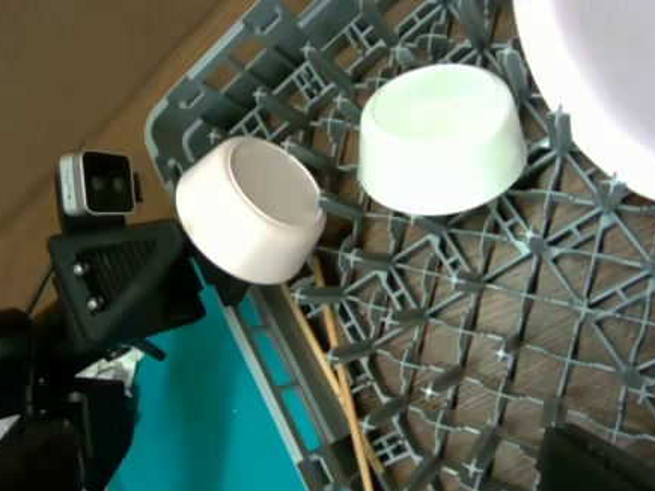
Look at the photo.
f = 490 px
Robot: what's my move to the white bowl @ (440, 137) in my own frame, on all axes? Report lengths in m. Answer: right by 0.081 / up by 0.018 / forward by 0.246
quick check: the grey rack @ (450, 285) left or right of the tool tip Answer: right
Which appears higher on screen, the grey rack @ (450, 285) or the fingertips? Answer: the grey rack @ (450, 285)
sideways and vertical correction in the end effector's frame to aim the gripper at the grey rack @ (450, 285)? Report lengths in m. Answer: right by 0.113 / down by 0.106
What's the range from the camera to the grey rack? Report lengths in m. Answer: 0.398
